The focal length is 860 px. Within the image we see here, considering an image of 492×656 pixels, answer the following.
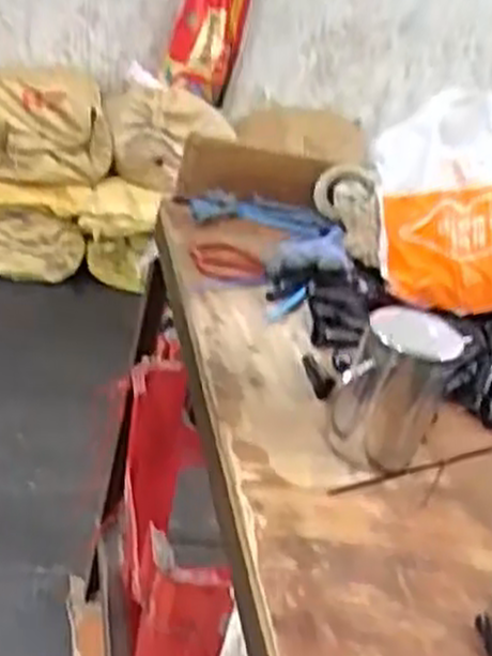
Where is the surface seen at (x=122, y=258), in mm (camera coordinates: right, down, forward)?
(-333, -179, 2342)

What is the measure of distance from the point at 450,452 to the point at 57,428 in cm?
125.6

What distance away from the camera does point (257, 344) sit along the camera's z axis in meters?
0.909

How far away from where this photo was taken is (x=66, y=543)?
154.7cm

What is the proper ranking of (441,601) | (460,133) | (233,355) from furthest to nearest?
(460,133) → (233,355) → (441,601)

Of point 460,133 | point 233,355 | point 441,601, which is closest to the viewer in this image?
point 441,601

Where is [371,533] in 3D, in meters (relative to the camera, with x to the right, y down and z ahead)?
(0.097, 0.159, 0.663)

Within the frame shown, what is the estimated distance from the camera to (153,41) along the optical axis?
252.0 centimetres

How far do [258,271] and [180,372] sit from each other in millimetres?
243

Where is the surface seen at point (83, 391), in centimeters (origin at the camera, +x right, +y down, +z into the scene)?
(-36.2, 14.1, 190.2)

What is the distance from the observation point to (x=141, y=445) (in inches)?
49.52

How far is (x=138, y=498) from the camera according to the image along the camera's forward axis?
130.0 centimetres

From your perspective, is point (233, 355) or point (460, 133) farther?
point (460, 133)

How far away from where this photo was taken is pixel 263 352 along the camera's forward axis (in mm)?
886

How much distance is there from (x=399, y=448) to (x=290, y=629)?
0.776 ft

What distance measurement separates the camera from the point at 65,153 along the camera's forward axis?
220.6 cm

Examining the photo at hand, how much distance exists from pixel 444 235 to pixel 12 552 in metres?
0.950

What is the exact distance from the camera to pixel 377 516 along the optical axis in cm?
68.0

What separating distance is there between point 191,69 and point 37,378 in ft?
3.685

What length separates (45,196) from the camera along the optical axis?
2266 mm

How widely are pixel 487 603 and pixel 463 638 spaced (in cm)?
4.8

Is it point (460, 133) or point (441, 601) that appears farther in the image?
point (460, 133)
